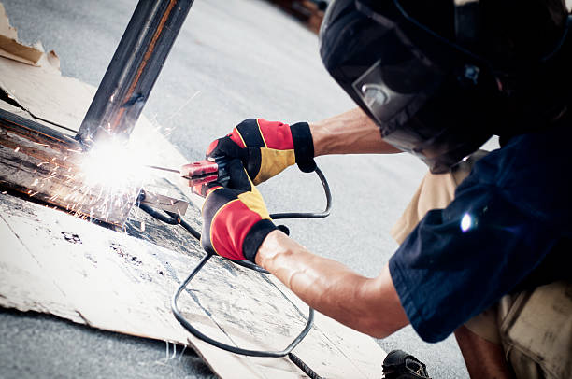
Which lies at a shorter distance from the camera: the welding glove at <267, 147> or the surface at <238, 221>? Reply in plain English.
The surface at <238, 221> is closest.
How far is the glove cuff at <303, 146> from me, looking through this camera? Roughly is fine. Reply in plain English.
It's 45 in away.
From the glove cuff at <303, 146>, how far is the welding glove at <267, 147>? Roughly is fine. Reply in plain English.
About 3 in apart.
Which has the larger distance to the camera, the surface at <402, 95> or the surface at <157, 25>? Reply in plain English.
The surface at <157, 25> is the farther one.
Find the distance between the surface at <402, 95> and the surface at <164, 35>. Roughly is fine. Reply in plain English.
Around 17 in, point to point.
I'd like the distance from the camera to the surface at <164, 35>. Roughly is fine. Reply in plain English.
Around 41 in.
